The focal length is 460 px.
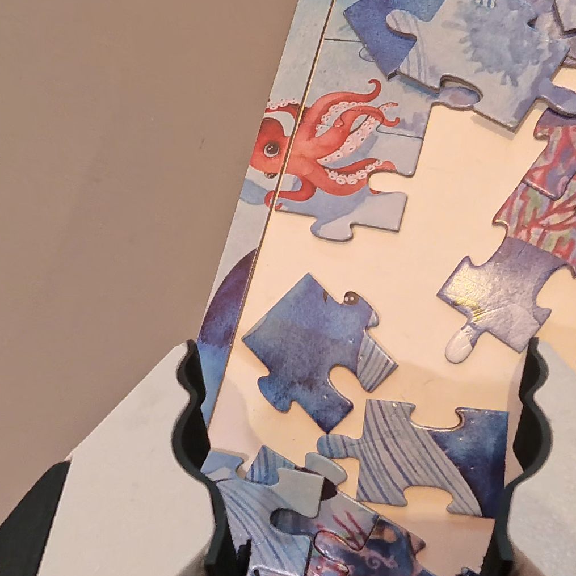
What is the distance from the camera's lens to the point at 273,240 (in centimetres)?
17.8

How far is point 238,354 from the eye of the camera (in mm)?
168

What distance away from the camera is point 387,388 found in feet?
0.48

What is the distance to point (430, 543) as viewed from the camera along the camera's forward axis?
0.13 meters

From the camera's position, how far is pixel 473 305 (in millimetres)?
147

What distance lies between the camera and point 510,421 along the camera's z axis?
13.2 centimetres

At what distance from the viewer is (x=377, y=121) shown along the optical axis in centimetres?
17.9

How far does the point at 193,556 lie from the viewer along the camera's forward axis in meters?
0.07
